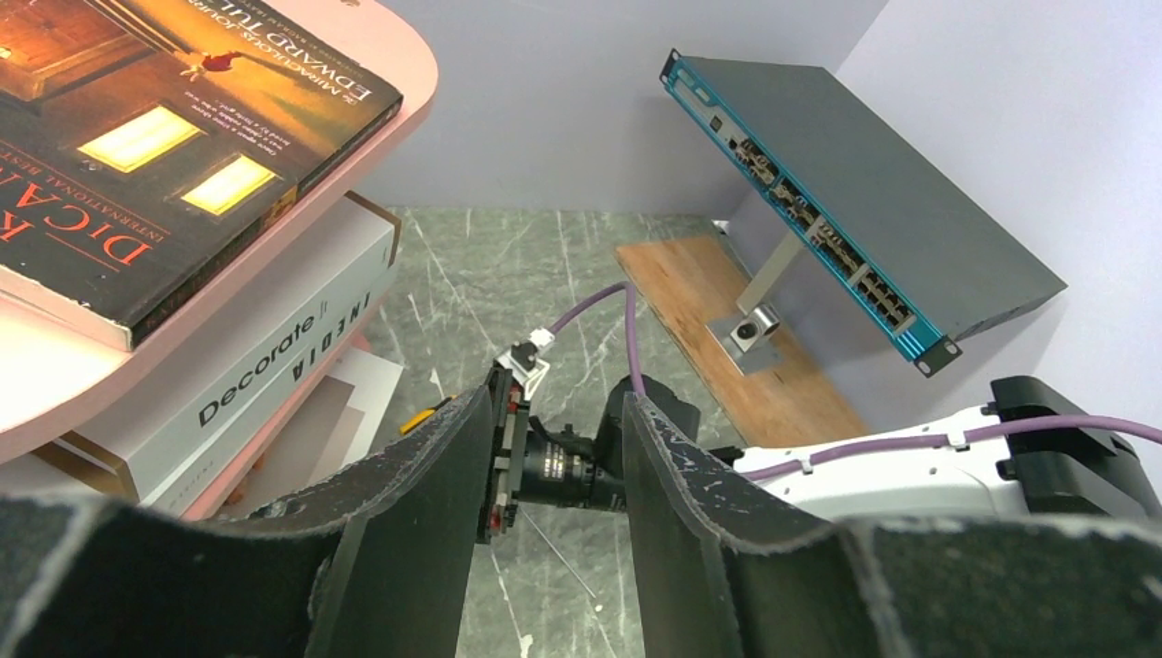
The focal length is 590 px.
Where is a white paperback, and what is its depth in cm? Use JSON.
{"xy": [151, 431], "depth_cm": 25.8}
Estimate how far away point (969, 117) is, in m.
0.77
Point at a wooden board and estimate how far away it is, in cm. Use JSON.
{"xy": [784, 407], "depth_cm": 83.5}
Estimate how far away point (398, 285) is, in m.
0.73
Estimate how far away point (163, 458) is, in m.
0.27
